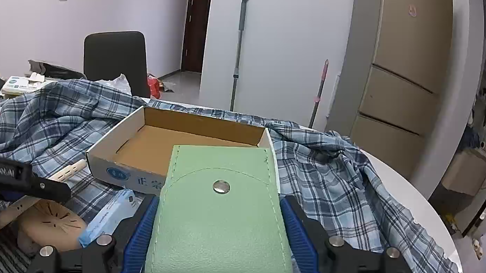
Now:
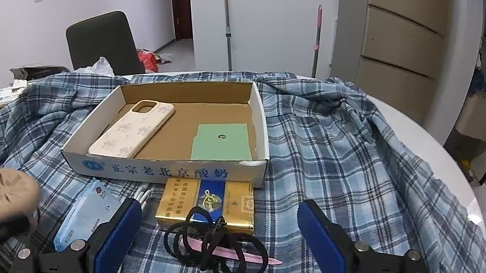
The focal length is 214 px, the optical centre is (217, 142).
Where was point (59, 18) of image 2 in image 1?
[78, 23]
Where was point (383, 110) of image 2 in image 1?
[374, 163]
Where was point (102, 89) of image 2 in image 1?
[122, 106]
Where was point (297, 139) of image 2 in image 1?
[298, 181]
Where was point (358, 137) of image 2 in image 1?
[351, 184]
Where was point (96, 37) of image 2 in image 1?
[112, 52]
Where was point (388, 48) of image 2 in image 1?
[384, 106]
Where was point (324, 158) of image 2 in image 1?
[320, 199]
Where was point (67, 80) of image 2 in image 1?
[89, 88]
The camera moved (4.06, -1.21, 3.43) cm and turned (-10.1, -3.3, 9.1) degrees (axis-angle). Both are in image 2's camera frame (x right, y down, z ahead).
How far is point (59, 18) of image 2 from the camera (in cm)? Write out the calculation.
Same point in image 1: (78, 23)
Lens distortion: too large to triangulate
Depth: about 129.9 cm
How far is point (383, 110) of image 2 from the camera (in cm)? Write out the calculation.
Same point in image 1: (374, 163)
Lens distortion: too large to triangulate
Depth: about 34.8 cm
